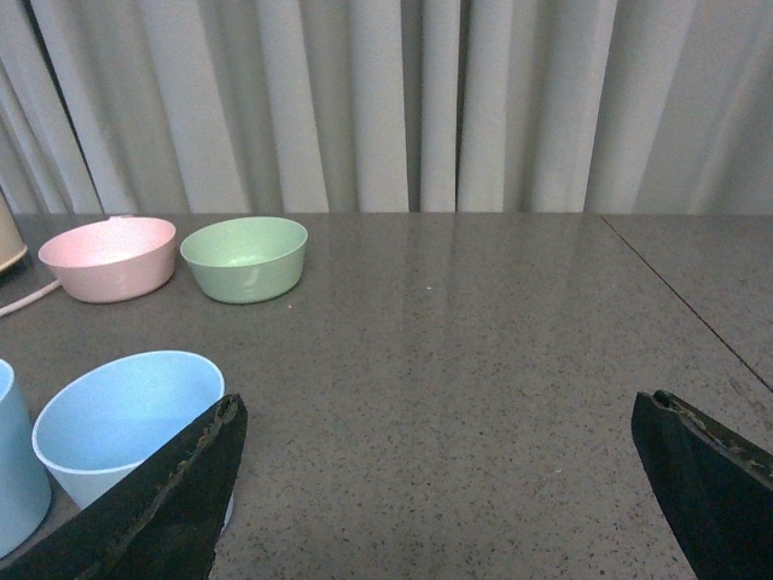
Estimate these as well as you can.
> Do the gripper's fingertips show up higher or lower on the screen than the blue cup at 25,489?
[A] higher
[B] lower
A
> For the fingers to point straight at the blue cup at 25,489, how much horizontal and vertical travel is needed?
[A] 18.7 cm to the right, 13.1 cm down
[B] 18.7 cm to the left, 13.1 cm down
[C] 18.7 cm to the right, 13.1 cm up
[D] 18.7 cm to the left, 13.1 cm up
B
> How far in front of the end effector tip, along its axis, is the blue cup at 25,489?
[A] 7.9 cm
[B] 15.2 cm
A
